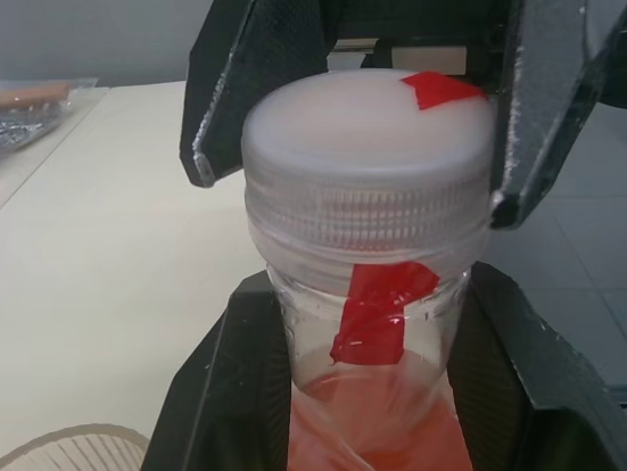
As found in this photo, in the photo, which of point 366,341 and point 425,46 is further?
point 425,46

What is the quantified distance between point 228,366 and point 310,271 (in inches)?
0.72

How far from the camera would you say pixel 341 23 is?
0.353ft

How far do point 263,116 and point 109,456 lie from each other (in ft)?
0.45

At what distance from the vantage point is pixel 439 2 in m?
0.10

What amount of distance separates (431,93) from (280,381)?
0.160ft

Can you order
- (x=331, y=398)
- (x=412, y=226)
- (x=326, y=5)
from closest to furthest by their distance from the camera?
(x=412, y=226) → (x=331, y=398) → (x=326, y=5)

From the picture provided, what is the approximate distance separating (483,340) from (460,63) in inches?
2.76

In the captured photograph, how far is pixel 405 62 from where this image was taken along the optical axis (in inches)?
4.34

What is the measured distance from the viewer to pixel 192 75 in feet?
0.22

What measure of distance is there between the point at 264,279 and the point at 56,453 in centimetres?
11.3

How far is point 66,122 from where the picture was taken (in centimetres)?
55.1

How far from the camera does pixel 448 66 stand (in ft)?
0.35

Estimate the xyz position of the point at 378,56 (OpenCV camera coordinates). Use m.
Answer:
(0.016, -0.045, 0.112)

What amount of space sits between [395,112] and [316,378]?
0.04 m

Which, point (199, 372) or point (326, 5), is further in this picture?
point (326, 5)

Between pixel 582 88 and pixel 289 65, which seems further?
pixel 289 65

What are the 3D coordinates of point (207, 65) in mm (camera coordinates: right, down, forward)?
(-16, -25, 66)

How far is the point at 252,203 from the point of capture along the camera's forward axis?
6.2 centimetres

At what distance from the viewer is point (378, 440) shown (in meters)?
0.08

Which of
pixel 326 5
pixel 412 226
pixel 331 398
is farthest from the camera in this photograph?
pixel 326 5

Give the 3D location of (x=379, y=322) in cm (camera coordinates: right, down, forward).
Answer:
(0.9, 1.2, 6.0)

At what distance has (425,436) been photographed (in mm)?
86
